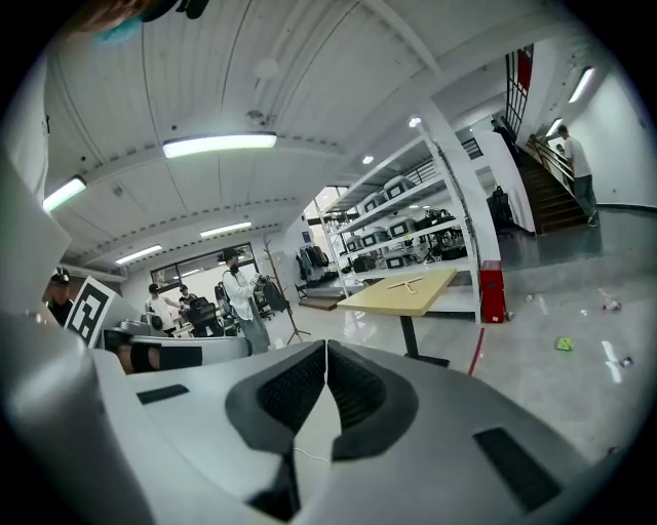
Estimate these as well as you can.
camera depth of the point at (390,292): 88 cm
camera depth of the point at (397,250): 192 cm
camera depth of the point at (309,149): 200 cm
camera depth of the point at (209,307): 223 cm
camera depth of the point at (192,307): 205 cm
